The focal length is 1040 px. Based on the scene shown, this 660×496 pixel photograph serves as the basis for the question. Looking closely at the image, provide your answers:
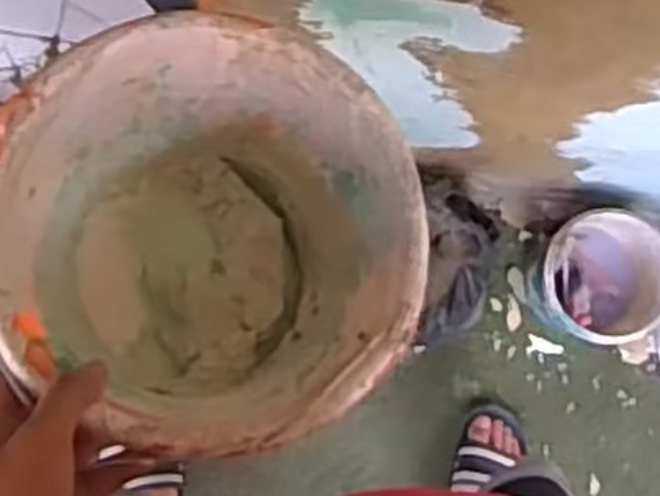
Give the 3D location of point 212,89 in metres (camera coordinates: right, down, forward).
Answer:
(-0.072, -0.097, 0.638)

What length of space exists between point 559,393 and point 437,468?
202 millimetres

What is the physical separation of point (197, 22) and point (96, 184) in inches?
5.73

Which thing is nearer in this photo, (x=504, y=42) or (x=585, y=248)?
(x=504, y=42)

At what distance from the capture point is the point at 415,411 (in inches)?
56.68

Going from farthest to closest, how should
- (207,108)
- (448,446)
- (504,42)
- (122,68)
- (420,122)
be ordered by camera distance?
1. (448,446)
2. (420,122)
3. (504,42)
4. (207,108)
5. (122,68)

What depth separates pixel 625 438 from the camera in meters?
1.475

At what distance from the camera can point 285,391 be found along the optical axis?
61.0 cm

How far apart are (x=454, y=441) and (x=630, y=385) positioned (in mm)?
264

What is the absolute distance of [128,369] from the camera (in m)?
0.675

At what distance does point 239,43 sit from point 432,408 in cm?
92.7

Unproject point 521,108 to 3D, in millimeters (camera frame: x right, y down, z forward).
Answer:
(197, -143, 1071)

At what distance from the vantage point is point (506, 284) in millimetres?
1457

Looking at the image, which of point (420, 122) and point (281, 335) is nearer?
point (281, 335)

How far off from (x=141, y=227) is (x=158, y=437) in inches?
8.03

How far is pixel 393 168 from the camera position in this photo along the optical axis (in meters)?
0.597

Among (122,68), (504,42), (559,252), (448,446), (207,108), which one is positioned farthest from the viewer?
(448,446)

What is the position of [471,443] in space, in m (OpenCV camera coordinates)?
(0.193, 0.267, 1.422)

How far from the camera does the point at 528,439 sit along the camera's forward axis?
147.1 centimetres

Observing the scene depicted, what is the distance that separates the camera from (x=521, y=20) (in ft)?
2.671

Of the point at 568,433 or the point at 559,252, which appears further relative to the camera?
the point at 568,433

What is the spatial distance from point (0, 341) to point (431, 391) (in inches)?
38.49

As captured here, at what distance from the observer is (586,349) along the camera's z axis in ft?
4.813
